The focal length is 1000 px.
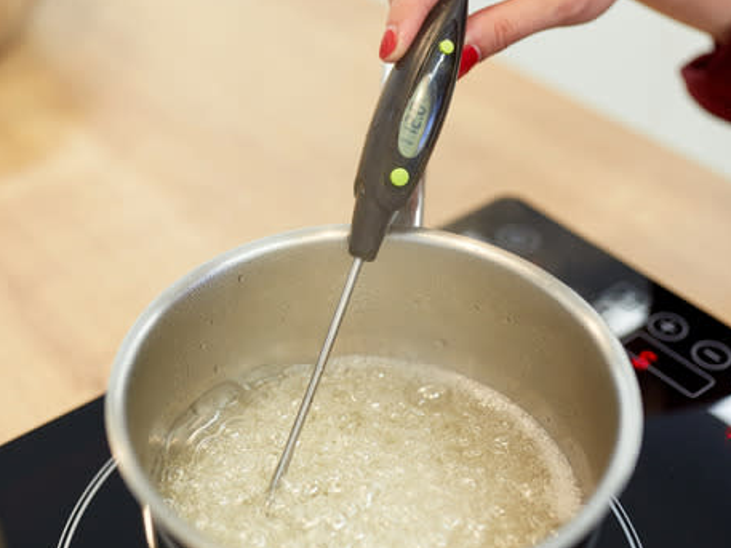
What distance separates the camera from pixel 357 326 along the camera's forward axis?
609 millimetres

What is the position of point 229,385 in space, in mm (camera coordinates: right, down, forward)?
(-80, 66, 580)

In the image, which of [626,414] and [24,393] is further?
[24,393]

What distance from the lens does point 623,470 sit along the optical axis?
412mm

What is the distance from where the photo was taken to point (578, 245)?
79 cm

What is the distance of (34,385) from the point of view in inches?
26.7

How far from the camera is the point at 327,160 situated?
91 cm

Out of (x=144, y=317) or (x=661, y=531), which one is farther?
(x=661, y=531)

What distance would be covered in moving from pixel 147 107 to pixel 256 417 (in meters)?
0.51

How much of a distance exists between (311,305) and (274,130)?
1.33ft

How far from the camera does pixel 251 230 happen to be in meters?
0.82

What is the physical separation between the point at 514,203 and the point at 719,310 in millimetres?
176

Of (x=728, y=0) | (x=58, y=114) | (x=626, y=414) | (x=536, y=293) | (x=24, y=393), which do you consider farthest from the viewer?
(x=58, y=114)

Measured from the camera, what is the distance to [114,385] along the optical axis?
0.44 m

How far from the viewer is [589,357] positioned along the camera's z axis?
1.65 ft

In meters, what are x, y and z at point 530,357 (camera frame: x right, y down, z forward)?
(0.09, 0.05, 0.56)

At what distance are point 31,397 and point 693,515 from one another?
427mm

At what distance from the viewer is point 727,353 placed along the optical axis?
0.69 metres

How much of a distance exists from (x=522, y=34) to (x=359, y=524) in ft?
1.20

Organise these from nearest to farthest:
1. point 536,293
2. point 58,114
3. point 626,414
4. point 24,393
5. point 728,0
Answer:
point 626,414 < point 536,293 < point 24,393 < point 728,0 < point 58,114

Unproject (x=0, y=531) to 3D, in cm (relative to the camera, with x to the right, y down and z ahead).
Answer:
(-21, 15, 56)

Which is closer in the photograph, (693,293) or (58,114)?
(693,293)

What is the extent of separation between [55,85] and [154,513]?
0.72m
